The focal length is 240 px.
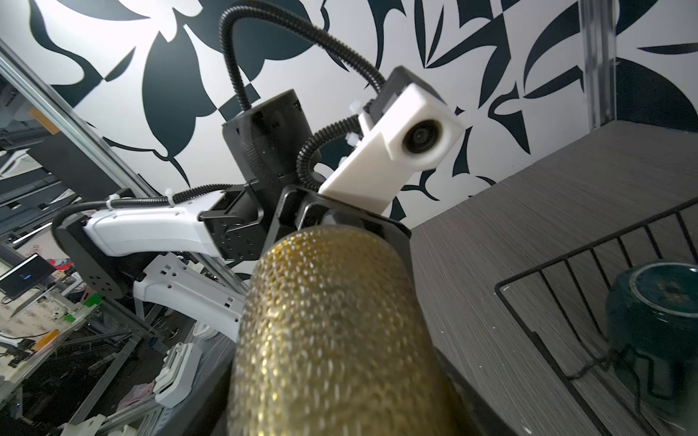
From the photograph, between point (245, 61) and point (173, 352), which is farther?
point (173, 352)

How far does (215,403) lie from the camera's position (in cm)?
6.8

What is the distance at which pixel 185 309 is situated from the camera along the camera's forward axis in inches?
14.64

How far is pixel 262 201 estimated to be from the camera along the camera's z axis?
0.758 ft

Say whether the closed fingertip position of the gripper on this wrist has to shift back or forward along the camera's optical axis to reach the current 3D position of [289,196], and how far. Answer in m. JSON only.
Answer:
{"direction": "forward", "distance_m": 0.053}

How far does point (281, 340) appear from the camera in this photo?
0.07 metres

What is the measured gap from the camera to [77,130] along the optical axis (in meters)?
0.54

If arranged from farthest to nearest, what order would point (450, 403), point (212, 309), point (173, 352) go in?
point (173, 352) → point (212, 309) → point (450, 403)

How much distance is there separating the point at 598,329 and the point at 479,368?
0.14 meters

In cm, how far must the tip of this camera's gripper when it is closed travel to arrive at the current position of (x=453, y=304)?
39.2

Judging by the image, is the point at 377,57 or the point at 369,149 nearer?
the point at 369,149

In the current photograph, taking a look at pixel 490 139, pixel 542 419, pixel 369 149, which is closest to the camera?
pixel 369 149

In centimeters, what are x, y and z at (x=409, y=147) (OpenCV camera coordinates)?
(4.1, -3.6, 13.0)

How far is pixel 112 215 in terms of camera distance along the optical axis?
1.004ft

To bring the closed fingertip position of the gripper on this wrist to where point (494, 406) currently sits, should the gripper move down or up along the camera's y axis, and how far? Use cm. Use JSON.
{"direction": "down", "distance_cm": 16.1}

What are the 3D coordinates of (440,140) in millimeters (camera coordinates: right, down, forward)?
(56, -39, 128)

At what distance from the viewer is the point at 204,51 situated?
494 mm

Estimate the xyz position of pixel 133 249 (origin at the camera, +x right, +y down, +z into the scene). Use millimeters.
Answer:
(-259, 35, 318)

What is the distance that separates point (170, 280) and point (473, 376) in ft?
1.47

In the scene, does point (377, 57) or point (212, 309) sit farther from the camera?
point (377, 57)

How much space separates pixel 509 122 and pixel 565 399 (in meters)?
0.53

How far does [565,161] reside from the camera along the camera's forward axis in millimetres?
501

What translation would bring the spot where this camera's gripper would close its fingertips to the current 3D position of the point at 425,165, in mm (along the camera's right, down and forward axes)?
(53, -79, 42)

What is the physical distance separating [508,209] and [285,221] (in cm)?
51.7

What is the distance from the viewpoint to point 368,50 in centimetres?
50.1

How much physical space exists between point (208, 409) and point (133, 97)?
0.68m

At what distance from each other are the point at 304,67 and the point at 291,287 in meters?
0.54
